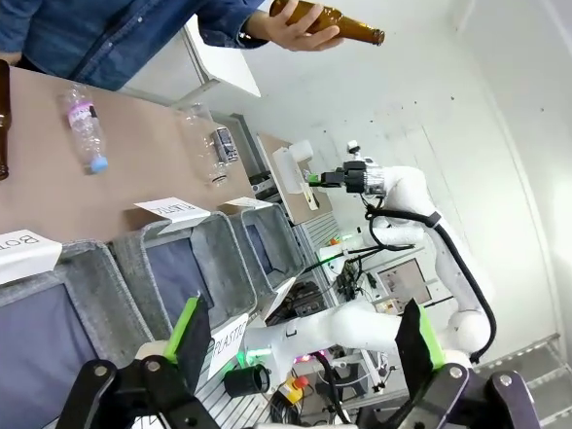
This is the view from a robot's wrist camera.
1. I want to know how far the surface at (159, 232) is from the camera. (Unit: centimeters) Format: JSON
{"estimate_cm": 57.1}
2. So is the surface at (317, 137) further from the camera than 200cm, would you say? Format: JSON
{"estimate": true}
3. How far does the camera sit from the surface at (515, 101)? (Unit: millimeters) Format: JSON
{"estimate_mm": 2410}
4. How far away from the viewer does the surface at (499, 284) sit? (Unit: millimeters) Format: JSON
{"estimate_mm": 2827}
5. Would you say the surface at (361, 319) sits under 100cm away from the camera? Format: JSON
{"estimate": true}
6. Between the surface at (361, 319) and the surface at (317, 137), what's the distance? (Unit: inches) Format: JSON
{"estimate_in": 102.6}
